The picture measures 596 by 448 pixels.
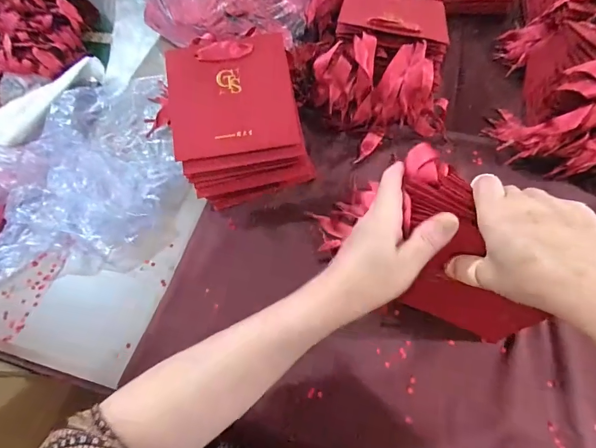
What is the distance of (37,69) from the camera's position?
86.1 cm

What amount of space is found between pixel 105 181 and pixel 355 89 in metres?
0.331

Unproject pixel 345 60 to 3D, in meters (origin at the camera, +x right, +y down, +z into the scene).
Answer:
(0.060, -0.207, 0.460)

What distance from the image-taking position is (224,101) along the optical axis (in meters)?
0.414

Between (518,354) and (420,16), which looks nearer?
(518,354)

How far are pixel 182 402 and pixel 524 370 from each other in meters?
0.332

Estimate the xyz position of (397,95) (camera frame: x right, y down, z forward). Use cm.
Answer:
(12.8, -16.5, 46.7)

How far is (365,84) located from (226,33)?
212 mm

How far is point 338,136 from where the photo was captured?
510 millimetres

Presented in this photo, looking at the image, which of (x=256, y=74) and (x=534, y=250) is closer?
(x=534, y=250)

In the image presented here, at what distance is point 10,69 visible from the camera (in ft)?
2.832

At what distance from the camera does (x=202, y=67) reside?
41.7 centimetres

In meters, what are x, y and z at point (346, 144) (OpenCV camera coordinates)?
(0.068, -0.111, 0.509)

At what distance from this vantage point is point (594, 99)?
41.1cm

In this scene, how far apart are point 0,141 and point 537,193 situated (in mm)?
817

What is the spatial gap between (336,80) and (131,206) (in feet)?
0.996

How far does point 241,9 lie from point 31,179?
35.7 centimetres

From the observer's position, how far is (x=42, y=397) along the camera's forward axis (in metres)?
0.450

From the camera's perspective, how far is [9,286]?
1.399 feet

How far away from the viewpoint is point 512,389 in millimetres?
361

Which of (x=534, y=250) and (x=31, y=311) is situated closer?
(x=534, y=250)

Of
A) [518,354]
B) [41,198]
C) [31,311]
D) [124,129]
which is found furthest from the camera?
[124,129]

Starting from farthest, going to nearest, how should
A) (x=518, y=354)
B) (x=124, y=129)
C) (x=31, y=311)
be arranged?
(x=124, y=129) > (x=31, y=311) > (x=518, y=354)
